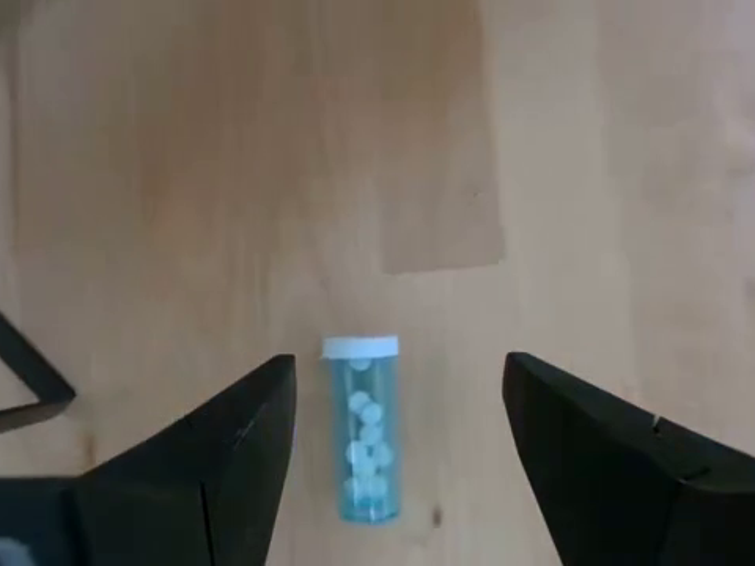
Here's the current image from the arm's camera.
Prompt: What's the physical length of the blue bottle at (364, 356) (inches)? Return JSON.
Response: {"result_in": 2.5}

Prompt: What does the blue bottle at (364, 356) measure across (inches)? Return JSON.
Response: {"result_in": 0.9}

